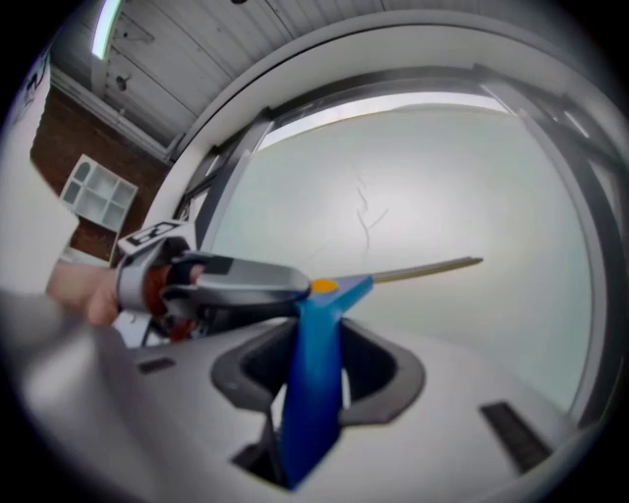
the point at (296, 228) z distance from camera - 0.479 meters.
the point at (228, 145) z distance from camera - 1.366 meters.
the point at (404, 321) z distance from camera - 0.270 meters.
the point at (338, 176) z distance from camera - 0.477 meters.
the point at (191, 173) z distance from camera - 1.235 meters.
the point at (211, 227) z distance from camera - 0.723 meters.
